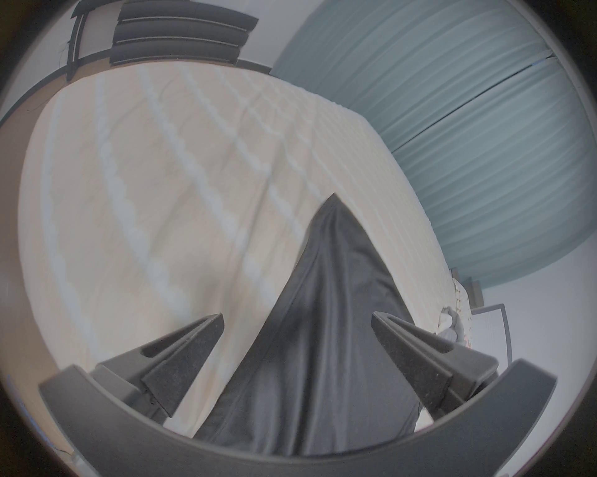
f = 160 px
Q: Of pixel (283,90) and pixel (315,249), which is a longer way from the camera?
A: pixel (283,90)
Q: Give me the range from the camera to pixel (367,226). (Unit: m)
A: 0.30
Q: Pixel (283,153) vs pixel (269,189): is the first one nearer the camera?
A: no
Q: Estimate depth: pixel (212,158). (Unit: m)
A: 0.15
